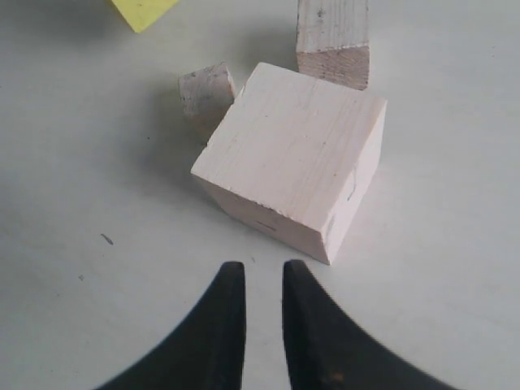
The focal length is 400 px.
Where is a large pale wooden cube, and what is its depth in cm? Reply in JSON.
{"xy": [289, 160], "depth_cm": 21.1}
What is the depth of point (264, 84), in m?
0.234
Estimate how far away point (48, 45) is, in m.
0.422
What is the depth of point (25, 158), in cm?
36.9
